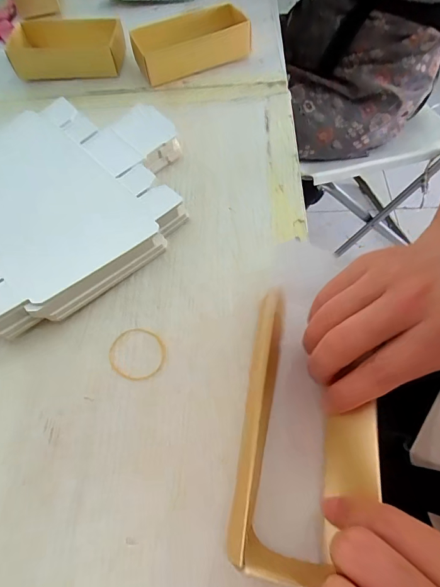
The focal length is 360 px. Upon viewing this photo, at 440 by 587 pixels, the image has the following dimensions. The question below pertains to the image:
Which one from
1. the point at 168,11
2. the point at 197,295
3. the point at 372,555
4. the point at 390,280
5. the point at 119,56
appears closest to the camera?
the point at 372,555

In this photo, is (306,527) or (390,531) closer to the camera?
(390,531)

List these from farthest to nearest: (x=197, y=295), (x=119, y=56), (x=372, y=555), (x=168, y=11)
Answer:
(x=168, y=11) > (x=119, y=56) > (x=197, y=295) > (x=372, y=555)

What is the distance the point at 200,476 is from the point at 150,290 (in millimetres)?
128

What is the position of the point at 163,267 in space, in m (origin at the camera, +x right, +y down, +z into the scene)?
(-0.042, -0.018, 0.269)

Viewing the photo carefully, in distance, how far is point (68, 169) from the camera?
1.026 ft

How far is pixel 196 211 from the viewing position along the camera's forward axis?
11.59 inches

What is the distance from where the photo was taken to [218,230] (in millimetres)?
286

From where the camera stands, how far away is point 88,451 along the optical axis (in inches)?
7.83

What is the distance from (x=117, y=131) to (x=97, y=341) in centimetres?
18.8

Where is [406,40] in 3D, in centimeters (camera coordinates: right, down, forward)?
(31.6, -42.8, 67.7)

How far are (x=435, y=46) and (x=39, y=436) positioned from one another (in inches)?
33.43

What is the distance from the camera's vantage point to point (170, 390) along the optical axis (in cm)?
21.7

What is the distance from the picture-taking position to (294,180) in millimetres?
309

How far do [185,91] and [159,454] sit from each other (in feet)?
1.15

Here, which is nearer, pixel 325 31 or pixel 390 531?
pixel 390 531

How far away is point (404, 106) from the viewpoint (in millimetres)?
734

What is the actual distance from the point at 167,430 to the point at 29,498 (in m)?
0.08

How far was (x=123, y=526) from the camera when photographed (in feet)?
0.58

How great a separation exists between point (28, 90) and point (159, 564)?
0.47m

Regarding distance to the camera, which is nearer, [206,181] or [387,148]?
[206,181]

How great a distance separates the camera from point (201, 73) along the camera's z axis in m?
0.40

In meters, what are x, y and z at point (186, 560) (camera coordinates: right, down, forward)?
(-0.017, 0.132, 0.170)
